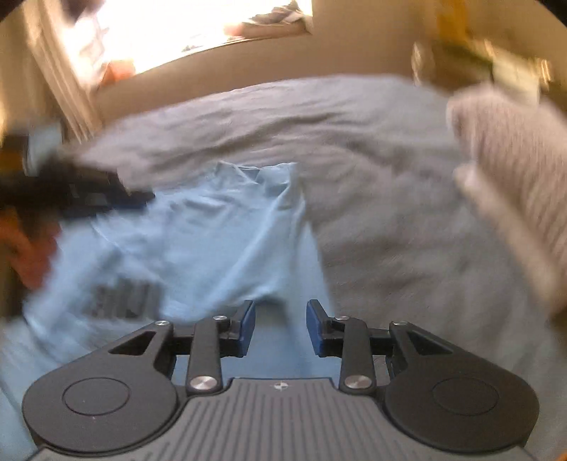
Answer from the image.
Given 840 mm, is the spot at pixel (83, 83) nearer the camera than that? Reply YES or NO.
NO
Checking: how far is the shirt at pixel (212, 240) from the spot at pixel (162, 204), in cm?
The real-world distance between the shirt at pixel (212, 240) and the spot at pixel (162, 204) is approximately 13.0 cm.
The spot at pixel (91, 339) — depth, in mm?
The z-distance from the camera to the spot at pixel (91, 339) is 211 mm.
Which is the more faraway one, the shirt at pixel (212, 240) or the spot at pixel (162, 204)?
When the shirt at pixel (212, 240) and the spot at pixel (162, 204) are compared by camera distance, the farther is the spot at pixel (162, 204).
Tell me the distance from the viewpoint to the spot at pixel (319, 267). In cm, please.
Measured from the camera, the spot at pixel (319, 267) is 23.1 cm away.
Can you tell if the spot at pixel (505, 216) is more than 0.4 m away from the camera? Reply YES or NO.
NO
